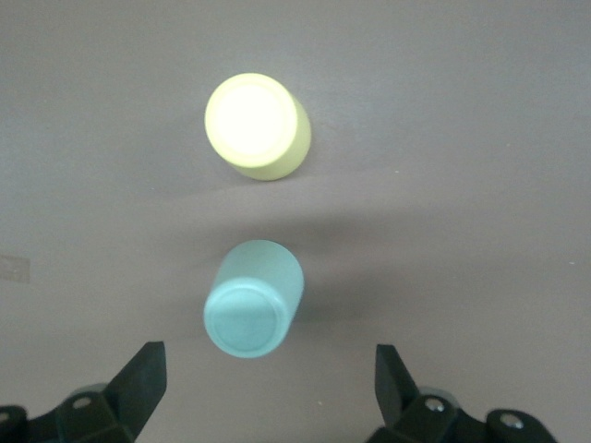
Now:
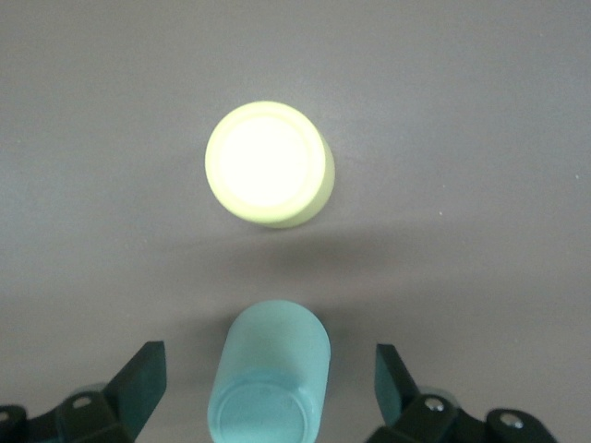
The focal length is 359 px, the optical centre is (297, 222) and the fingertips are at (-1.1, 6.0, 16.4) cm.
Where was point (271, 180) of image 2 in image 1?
[255, 135]
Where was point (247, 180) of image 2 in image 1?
[237, 134]
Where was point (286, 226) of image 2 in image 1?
[269, 177]
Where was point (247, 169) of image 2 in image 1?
[237, 126]
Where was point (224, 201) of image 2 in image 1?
[220, 151]
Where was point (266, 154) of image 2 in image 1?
[252, 115]
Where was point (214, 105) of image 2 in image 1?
[211, 75]
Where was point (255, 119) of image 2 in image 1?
[243, 87]
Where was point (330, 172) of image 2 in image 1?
[303, 132]
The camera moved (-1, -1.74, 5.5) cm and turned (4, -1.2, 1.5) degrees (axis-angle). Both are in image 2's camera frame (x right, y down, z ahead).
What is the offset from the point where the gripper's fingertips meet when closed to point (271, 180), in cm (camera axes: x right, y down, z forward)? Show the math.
In image 1: (255, 135)
Lens distortion: small
Corrected for the turn = (255, 135) rotated by (-4, 1.2, -1.5) degrees = (261, 162)
Disparity in y = 162 − 180 = -18 px
Pixels from centre = 162 − 222 = -60 px
Depth = (focal length × move down − pixels from centre × move ahead) / disparity = (359 × (-1.74) − (-60) × 5.5) / (-18) = (-624.66 − (-330)) / (-18) = -294.66 / (-18) = 16.4 cm
Right of the camera = (x − centre x) × depth / focal length = (271 − 297) × 16.4 / 359 = -1.2 cm
Down from the camera = (y − centre y) × depth / focal length = (180 − 222) × 16.4 / 359 = -1.9 cm
Offset = (right, down, depth) − fingertips = (-1.2, -1.9, 16.4) − (-1.1, 6.0, 16.4) = (-0.1, -7.9, 0.0) cm
Is that point where the fingertips would close? no
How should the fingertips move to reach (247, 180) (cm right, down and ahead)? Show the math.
In image 1: (237, 134)
Lens distortion: small
Corrected for the turn = (237, 134) rotated by (-4, 1.2, -1.5) degrees = (244, 162)
Disparity in y = 162 − 180 = -18 px
Pixels from centre = 162 − 222 = -60 px
Depth = (focal length × move down − pixels from centre × move ahead) / disparity = (359 × (-1.74) − (-60) × 5.5) / (-18) = (-624.66 − (-330)) / (-18) = -294.66 / (-18) = 16.4 cm
Right of the camera = (x − centre x) × depth / focal length = (247 − 297) × 16.4 / 359 = -2.3 cm
Down from the camera = (y − centre y) × depth / focal length = (180 − 222) × 16.4 / 359 = -1.9 cm
Offset = (right, down, depth) − fingertips = (-2.3, -1.9, 16.4) − (-1.1, 6.0, 16.4) = (-1.2, -7.9, 0.0) cm
Is that point where the fingertips would close? no
